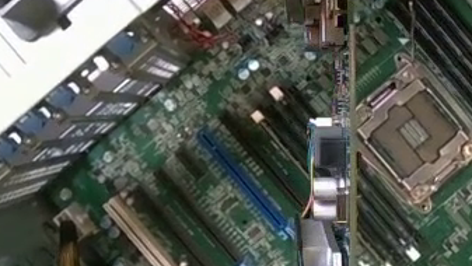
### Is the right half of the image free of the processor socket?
no

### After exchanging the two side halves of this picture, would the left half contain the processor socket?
yes

